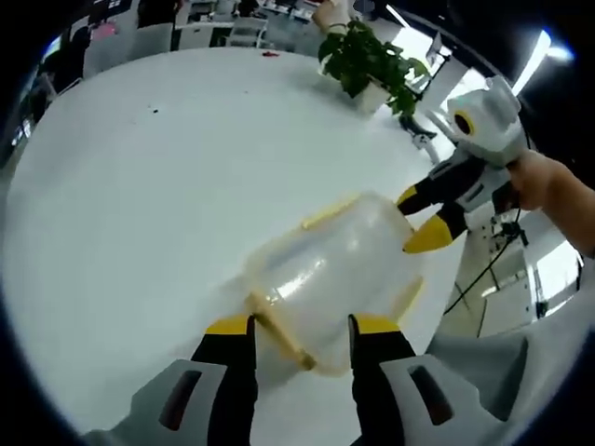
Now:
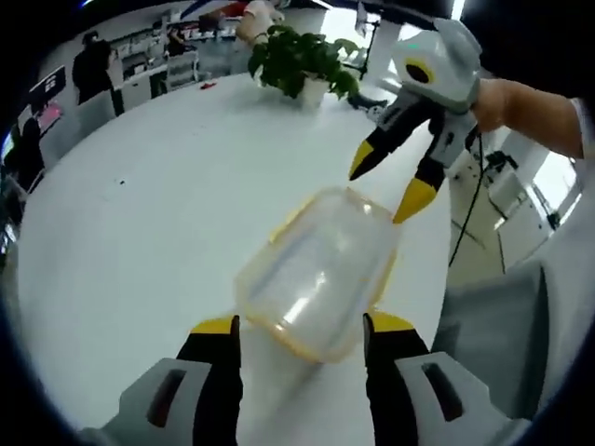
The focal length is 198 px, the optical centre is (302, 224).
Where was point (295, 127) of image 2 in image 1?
[345, 124]
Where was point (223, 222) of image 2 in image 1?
[251, 188]
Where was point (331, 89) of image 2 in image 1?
[389, 103]
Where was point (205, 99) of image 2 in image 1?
[264, 66]
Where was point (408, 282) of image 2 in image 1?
[407, 313]
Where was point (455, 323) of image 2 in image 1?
hidden
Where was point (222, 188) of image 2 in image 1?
[259, 155]
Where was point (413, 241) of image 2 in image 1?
[422, 276]
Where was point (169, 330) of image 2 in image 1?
[155, 281]
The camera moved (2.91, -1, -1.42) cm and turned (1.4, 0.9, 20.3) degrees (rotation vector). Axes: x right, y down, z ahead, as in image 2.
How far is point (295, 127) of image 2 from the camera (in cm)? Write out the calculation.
In image 1: (345, 124)
Lens distortion: too large to triangulate
Estimated depth ≈ 46.8 cm
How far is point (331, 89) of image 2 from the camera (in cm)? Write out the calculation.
In image 1: (389, 103)
Lens distortion: too large to triangulate
Estimated depth ≈ 52.9 cm
